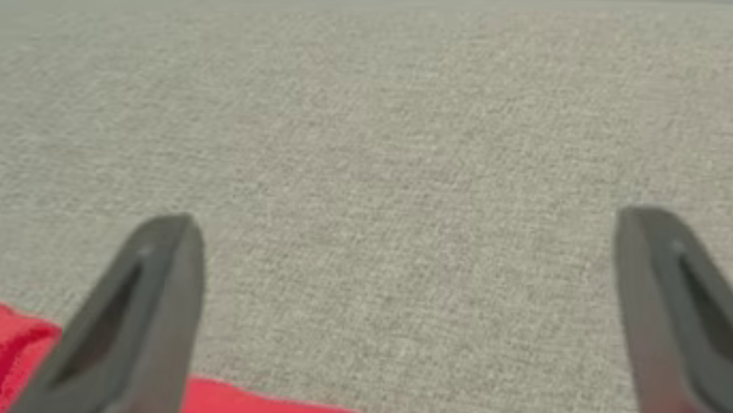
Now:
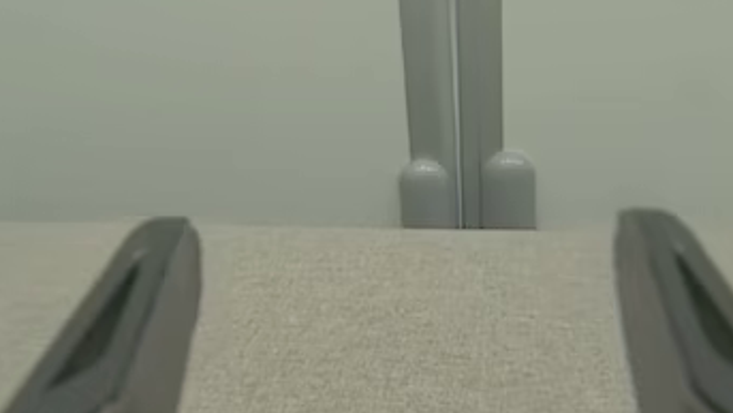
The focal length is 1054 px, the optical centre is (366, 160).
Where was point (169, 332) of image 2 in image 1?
on the gripper
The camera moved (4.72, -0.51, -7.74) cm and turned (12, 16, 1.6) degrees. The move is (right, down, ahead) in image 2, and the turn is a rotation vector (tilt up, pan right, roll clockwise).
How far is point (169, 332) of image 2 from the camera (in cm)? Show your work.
Match in image 1: it moves with the camera, so can't triangulate
Depth by eye ≈ 9.7 cm
